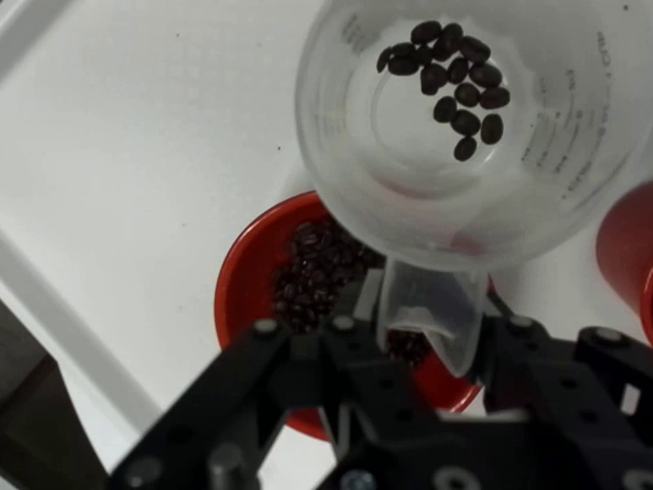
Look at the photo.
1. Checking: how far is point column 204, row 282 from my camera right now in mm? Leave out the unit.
369
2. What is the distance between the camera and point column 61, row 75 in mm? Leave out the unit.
338
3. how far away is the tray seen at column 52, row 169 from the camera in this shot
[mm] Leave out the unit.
361
